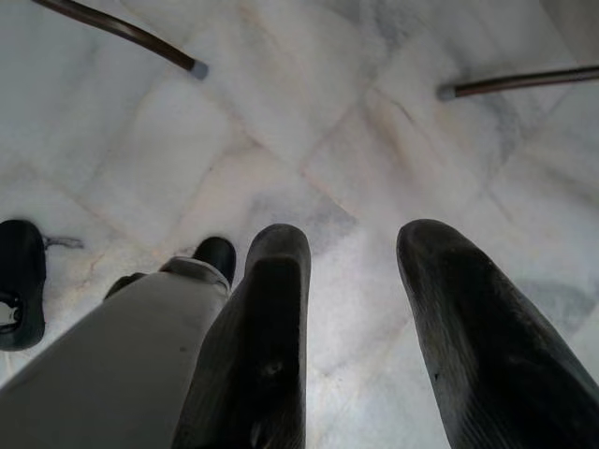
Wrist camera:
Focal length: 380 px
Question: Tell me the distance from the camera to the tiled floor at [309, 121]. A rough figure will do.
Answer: 25 in

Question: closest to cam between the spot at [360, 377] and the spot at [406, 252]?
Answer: the spot at [406, 252]

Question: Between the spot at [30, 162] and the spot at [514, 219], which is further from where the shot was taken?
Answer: the spot at [514, 219]

